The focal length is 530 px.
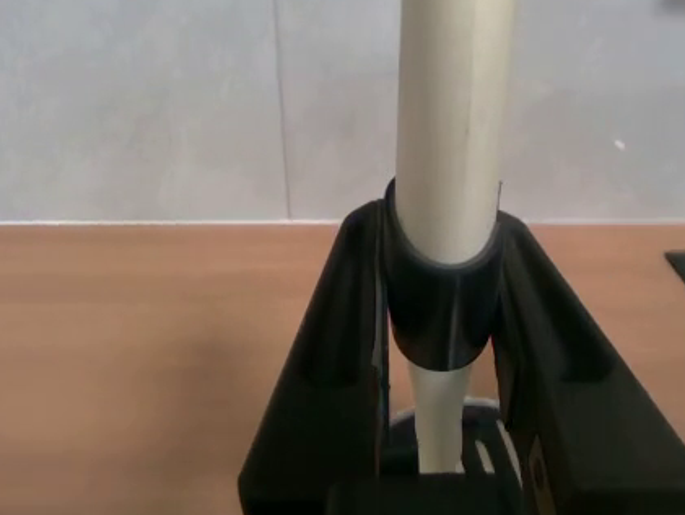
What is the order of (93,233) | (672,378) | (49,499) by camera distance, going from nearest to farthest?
1. (49,499)
2. (672,378)
3. (93,233)

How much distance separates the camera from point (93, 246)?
66.4 cm

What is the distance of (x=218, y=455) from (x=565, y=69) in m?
0.571

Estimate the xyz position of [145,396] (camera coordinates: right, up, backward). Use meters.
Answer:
(-0.179, -0.127, -0.505)

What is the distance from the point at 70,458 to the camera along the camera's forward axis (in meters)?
0.457

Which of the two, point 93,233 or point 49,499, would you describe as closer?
point 49,499

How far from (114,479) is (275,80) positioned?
17.10 inches

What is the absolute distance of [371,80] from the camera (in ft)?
2.040

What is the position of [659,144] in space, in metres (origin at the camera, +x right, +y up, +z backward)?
(0.446, 0.159, -0.697)

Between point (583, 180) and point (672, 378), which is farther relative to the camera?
point (583, 180)

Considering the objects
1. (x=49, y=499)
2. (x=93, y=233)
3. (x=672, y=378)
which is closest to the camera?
(x=49, y=499)

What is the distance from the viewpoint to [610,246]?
735 millimetres

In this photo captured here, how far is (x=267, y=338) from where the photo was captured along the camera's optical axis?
0.565 m

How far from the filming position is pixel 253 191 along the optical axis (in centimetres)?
71.8

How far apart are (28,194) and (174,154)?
200 mm

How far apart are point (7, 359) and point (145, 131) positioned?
0.289m

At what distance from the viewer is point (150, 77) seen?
61.3 centimetres

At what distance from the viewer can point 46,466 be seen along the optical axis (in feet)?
1.484

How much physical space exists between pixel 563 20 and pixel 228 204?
18.79 inches

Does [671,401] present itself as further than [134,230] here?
No

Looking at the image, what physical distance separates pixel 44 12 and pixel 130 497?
0.481 m

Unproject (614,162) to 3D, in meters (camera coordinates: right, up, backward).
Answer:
(0.385, 0.135, -0.710)

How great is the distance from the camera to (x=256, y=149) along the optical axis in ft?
2.223
